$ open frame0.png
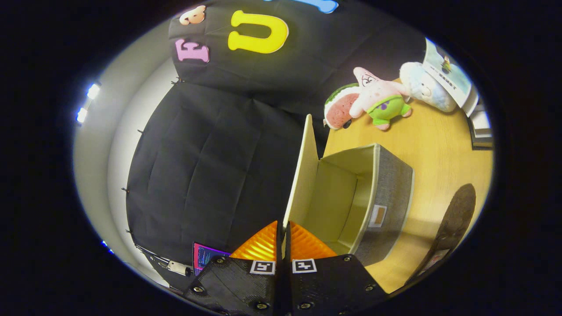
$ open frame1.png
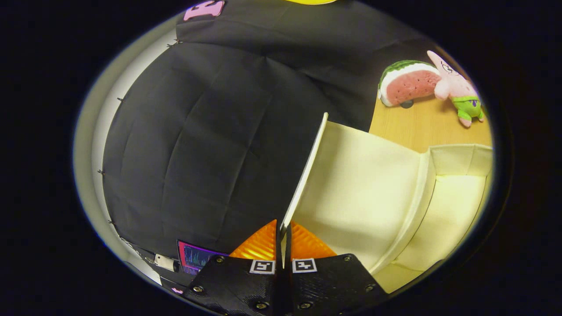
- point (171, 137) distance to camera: 552 millimeters.
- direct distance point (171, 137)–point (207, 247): 756 millimeters.
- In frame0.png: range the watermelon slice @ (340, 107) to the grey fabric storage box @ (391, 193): 443 millimeters.
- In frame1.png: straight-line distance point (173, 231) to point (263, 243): 881 millimeters.
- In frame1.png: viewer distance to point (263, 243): 93 millimeters.
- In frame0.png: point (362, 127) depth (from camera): 499 millimeters.
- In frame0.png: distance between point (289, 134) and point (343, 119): 581 millimeters.
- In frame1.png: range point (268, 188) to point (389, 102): 704 millimeters.
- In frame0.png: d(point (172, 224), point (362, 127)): 1346 millimeters.
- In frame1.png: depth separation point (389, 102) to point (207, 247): 293 millimeters.
